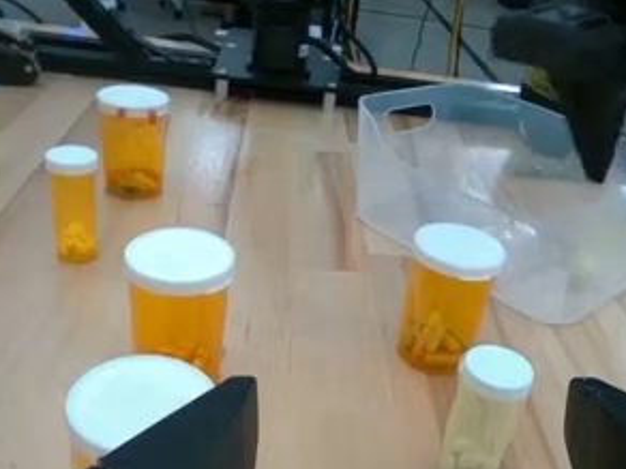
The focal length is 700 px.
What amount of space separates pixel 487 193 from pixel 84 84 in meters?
0.445

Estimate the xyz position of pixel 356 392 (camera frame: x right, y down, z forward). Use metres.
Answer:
(0.022, 0.078, 0.337)

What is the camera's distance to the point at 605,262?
1.328 ft

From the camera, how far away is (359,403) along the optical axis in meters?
0.330

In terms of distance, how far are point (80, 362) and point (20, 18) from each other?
0.534 metres

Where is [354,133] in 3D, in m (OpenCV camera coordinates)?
(0.041, -0.094, 0.664)

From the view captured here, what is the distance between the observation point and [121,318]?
0.374 metres

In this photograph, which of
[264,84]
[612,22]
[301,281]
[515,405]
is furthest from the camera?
[264,84]

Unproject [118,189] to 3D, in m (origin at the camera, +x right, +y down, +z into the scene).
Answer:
(-0.134, -0.030, 0.497)

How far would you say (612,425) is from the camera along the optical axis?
0.086 metres

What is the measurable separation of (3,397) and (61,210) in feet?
0.398

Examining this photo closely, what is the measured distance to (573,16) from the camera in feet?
1.109

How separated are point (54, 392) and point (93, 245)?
0.384 feet

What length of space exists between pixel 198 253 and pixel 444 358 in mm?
138

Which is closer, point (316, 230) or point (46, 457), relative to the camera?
point (46, 457)

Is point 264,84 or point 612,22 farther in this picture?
point 264,84

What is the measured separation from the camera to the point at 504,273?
0.412m

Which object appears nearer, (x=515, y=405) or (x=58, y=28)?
(x=515, y=405)

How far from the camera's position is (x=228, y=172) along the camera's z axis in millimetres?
555

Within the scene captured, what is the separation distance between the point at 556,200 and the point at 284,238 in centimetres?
17.7

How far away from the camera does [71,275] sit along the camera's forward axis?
0.403 metres

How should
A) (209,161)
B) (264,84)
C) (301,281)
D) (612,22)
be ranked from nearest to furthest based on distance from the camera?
(612,22) → (301,281) → (209,161) → (264,84)

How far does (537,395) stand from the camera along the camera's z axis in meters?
0.347
